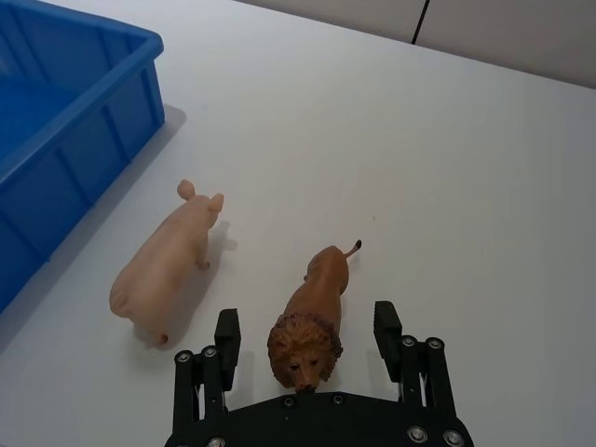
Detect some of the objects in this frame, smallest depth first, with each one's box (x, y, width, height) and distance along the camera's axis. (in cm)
brown lion figurine: [267, 240, 94, 152]; 14.0 cm
pink pig figurine: [110, 180, 114, 165]; 17.4 cm
blue plastic bin: [0, 0, 164, 312]; 22.0 cm

